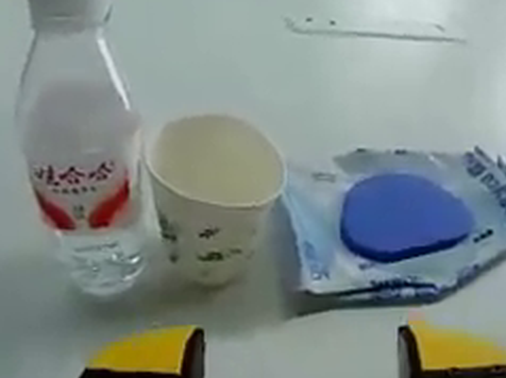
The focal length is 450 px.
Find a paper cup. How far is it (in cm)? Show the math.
Location: (215, 170)
Edges: (158, 210), (281, 185)
Apparent size = sqrt((281 - 158)**2 + (210 - 185)**2) = 126 px
Actual size ~ 6.3 cm
Depth = focal length * actual size / apparent size = 450 * 6.3 / 126 = 22.5 cm
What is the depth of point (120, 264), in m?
0.21
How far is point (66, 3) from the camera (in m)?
0.13
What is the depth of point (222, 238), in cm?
21.6
